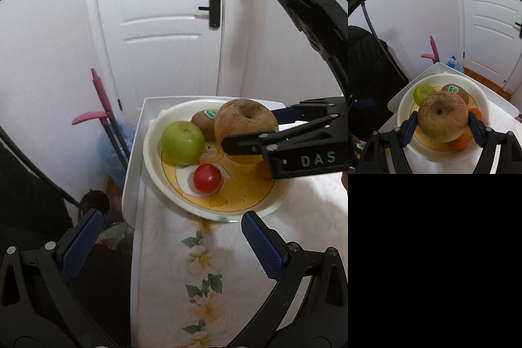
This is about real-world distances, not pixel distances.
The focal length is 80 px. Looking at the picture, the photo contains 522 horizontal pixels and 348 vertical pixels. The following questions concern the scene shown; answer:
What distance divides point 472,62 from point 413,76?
87.4 cm

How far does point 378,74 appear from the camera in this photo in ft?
1.18

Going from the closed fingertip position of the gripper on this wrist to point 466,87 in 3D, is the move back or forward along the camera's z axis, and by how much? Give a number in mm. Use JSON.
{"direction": "forward", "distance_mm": 61}

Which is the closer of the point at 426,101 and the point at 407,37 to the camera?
the point at 426,101

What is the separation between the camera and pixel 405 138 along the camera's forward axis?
6.5cm

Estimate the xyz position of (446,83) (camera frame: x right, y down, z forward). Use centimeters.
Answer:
(3.0, -1.0, 21.3)

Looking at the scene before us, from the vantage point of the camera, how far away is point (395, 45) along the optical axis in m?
0.50

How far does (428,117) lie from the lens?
9.3cm

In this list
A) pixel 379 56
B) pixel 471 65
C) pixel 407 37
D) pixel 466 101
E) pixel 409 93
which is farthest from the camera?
pixel 471 65

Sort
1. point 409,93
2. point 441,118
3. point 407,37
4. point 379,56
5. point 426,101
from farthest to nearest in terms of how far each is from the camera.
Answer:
point 407,37 → point 379,56 → point 409,93 → point 426,101 → point 441,118

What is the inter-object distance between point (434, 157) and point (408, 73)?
71.8 centimetres

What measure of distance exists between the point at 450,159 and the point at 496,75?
1.19m

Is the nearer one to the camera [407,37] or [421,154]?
[421,154]

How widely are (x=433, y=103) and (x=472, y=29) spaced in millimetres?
1053

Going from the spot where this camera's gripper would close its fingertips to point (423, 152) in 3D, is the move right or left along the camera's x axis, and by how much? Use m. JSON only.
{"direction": "left", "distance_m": 0.037}

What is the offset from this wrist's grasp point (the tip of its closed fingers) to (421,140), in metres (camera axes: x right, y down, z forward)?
(-0.043, 0.070, 0.020)

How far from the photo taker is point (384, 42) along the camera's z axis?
0.38 m

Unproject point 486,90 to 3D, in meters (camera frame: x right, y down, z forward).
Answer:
(0.116, 0.007, 0.160)

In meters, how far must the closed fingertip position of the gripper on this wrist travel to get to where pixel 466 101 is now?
0.06

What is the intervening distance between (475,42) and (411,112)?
3.513ft

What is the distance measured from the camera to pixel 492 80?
3.342 feet

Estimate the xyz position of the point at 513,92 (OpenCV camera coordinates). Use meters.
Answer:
(1.113, 0.065, 0.780)

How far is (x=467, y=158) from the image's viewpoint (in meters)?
0.11

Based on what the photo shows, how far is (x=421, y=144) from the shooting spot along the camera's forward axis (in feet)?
0.46

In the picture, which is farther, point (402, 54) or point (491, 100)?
point (402, 54)

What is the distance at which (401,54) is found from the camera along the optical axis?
58.1cm

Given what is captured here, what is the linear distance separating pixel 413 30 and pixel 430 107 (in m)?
0.66
